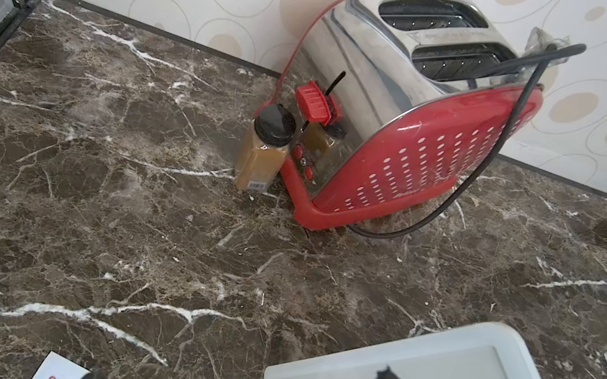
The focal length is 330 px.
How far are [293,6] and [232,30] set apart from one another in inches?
3.95

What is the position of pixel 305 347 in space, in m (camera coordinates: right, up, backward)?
(0.000, -0.157, -0.356)

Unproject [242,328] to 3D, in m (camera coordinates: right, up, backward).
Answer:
(-0.064, -0.136, -0.336)

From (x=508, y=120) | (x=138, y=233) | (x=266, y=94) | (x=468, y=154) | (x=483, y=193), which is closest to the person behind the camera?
(x=138, y=233)

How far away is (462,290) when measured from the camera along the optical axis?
1.587 ft

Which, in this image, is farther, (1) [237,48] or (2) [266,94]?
(1) [237,48]

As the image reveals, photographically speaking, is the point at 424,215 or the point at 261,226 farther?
the point at 424,215

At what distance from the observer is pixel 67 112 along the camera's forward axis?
0.366 metres

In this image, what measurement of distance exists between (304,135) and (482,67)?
0.580 ft

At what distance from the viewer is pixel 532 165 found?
28.98 inches

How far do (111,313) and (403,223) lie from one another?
389mm

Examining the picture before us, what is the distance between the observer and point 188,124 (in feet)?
1.415

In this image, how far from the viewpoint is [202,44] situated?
1.784 feet

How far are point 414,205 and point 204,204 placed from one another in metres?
0.307

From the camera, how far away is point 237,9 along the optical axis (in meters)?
0.507

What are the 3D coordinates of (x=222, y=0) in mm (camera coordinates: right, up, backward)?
(-124, 266, -496)

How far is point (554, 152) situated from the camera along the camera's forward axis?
0.713 meters

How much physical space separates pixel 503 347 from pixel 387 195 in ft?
0.803

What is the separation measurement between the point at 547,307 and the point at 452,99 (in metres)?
0.368

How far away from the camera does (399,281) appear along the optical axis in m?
0.450

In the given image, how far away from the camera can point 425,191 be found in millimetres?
485

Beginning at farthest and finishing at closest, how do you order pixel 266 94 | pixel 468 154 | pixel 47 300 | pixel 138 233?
pixel 266 94 → pixel 468 154 → pixel 138 233 → pixel 47 300

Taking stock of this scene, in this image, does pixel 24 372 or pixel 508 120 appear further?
pixel 508 120
